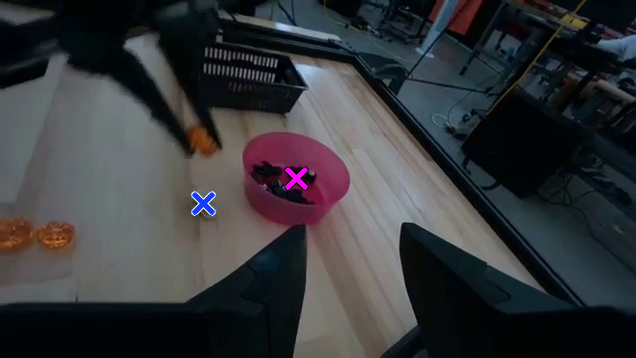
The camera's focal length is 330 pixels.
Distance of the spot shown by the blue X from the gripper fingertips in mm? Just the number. 241
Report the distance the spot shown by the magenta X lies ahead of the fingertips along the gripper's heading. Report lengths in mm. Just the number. 274
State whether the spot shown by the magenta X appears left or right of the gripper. left
